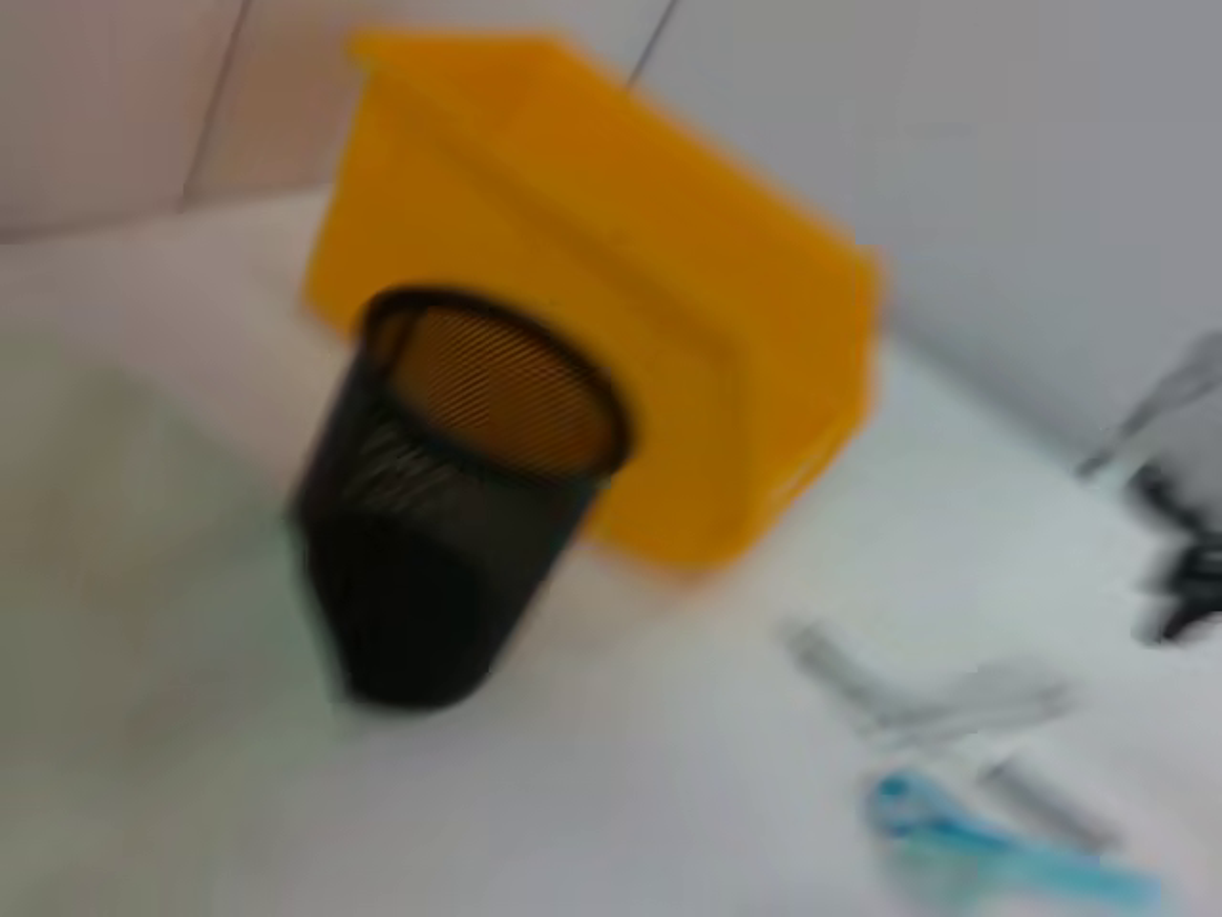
The overall length of the pen holder at pixel x=457, y=497 works out to 11.4 centimeters.
The pen holder at pixel x=457, y=497 measures 7.7 centimeters across.
Between the bin at pixel x=629, y=325 and the pen holder at pixel x=457, y=497, the one closer to the camera is the pen holder.
